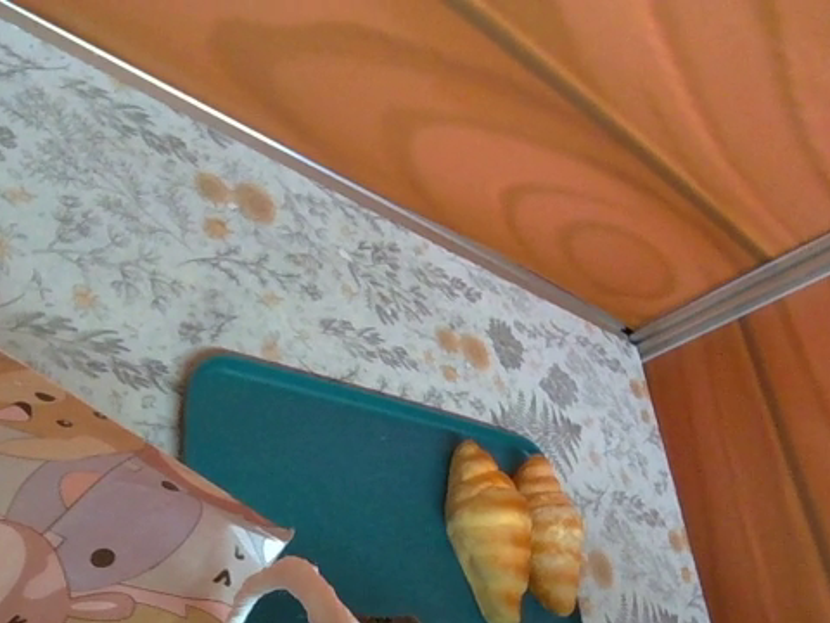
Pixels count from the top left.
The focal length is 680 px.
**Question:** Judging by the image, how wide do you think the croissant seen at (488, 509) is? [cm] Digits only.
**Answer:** 6.5

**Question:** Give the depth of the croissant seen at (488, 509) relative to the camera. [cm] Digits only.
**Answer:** 52.4

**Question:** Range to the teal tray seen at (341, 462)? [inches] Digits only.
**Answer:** 19.9

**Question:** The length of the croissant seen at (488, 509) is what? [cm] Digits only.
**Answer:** 13.4

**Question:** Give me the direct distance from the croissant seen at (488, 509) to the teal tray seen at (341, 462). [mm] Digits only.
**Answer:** 121

